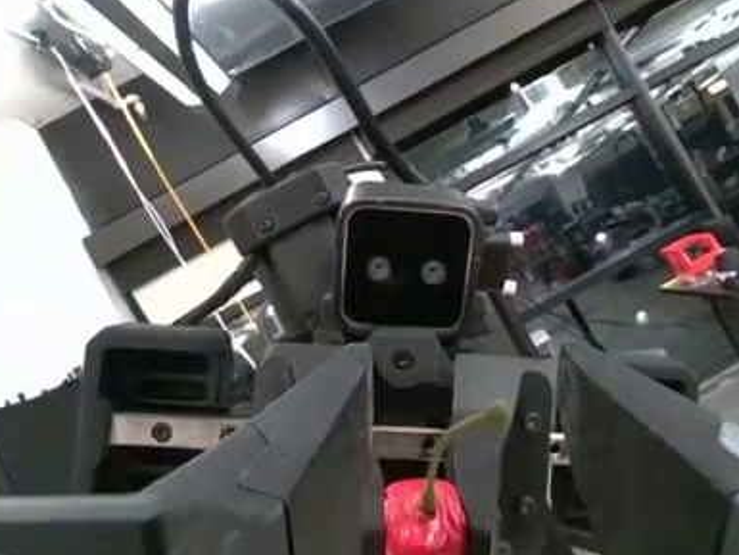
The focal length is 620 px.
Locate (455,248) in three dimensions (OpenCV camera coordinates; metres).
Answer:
(0.029, -0.010, 0.205)

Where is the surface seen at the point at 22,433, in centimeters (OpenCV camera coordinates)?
(-165.7, 74.3, 312.2)

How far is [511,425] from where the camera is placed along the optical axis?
15.3 cm

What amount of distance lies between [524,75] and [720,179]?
1.35 m

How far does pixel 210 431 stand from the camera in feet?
0.62

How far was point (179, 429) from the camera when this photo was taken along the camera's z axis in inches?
7.50

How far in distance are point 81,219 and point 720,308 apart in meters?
3.46

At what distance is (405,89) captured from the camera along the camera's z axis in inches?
142.64

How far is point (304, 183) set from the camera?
22.7 cm

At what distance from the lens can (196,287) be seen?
12.134ft

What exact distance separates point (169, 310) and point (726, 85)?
360.9 cm

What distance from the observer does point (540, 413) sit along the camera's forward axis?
150 millimetres

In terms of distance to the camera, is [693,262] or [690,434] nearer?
[690,434]

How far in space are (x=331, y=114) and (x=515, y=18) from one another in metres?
1.22

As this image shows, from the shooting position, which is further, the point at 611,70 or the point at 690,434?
the point at 611,70

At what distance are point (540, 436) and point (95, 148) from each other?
4015 mm

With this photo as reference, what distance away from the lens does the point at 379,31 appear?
3.63 meters

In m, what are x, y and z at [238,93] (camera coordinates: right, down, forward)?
(-0.756, -1.079, 3.691)

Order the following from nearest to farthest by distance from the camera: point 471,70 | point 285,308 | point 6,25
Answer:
point 285,308 → point 6,25 → point 471,70

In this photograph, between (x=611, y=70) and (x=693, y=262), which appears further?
(x=611, y=70)

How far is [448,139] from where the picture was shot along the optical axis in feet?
12.80

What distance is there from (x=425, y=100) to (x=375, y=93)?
0.30 meters

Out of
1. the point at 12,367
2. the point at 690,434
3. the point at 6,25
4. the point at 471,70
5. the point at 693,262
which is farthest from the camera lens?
the point at 471,70
